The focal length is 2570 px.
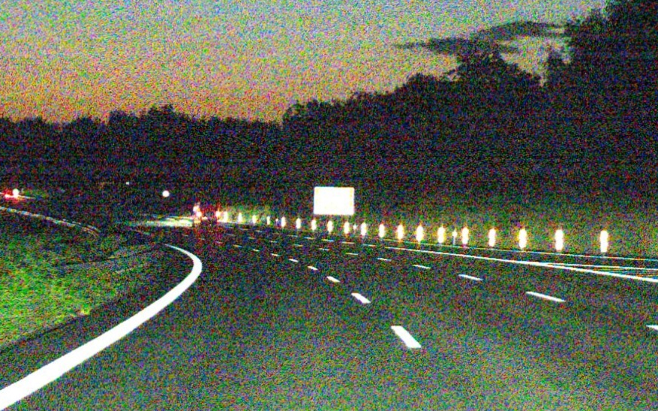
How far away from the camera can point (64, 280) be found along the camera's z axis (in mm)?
43317

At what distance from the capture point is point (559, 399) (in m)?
21.8

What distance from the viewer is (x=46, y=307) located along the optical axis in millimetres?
37822

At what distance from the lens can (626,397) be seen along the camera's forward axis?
22.2 metres

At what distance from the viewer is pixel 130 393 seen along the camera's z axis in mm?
22718

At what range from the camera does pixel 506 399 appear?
21.7 m

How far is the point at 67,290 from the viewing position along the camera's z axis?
43.0 m

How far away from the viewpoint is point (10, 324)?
33.7 m

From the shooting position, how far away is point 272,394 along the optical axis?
22.6 meters
